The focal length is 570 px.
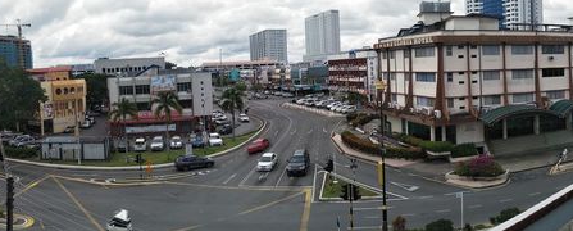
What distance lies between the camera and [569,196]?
6.19 m

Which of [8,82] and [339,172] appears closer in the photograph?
[339,172]

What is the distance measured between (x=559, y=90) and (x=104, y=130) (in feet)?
159

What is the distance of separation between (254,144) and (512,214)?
28087 mm

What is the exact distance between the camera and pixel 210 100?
210 ft

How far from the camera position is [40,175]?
132ft

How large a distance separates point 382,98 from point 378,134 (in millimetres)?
4295

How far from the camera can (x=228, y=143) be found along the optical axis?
52.8 m

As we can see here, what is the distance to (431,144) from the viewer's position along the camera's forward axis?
4278 centimetres

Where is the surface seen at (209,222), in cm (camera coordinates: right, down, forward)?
(-365, 507, 2707)

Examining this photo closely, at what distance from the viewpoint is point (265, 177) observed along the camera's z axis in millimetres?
37638

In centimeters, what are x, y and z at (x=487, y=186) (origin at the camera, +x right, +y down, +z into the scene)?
(1172, 415, 3388)

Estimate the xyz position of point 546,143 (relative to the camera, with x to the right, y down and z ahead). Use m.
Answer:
(21.01, 2.22, 47.06)

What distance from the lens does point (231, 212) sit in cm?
2903

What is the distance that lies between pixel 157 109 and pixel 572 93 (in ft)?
126

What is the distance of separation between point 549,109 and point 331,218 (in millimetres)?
27753

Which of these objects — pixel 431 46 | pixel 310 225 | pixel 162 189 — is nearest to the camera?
pixel 310 225

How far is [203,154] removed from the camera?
153 feet

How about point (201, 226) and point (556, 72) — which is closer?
point (201, 226)

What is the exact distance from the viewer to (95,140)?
45897 mm

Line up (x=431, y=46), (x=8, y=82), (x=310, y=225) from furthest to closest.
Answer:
(x=8, y=82)
(x=431, y=46)
(x=310, y=225)

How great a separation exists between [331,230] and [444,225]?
479 centimetres

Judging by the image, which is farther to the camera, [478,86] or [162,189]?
[478,86]
